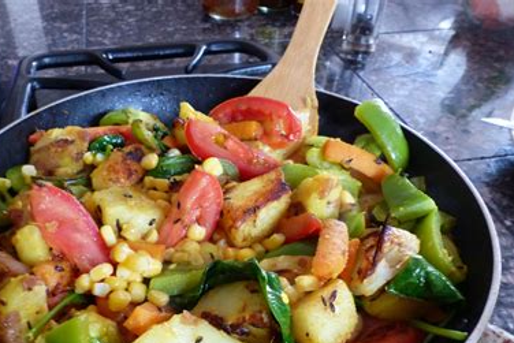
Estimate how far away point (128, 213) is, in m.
0.26
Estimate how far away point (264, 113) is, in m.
0.31
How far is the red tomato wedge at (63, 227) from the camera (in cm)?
24.6
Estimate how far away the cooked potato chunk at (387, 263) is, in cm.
22.3
